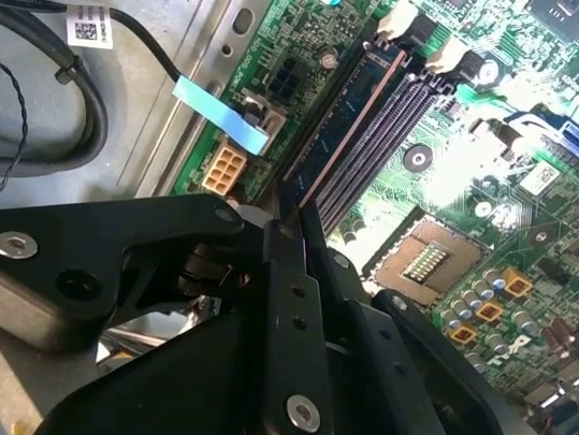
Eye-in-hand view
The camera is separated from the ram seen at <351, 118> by 136mm.
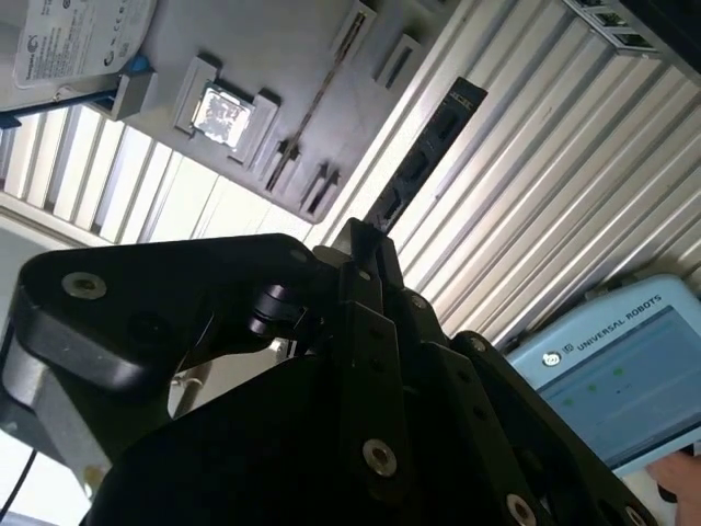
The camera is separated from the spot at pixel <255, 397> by 73mm.
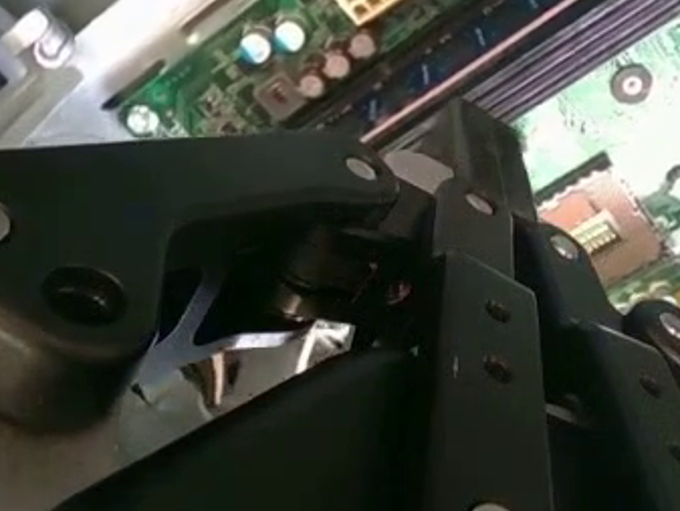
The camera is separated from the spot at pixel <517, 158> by 148mm.
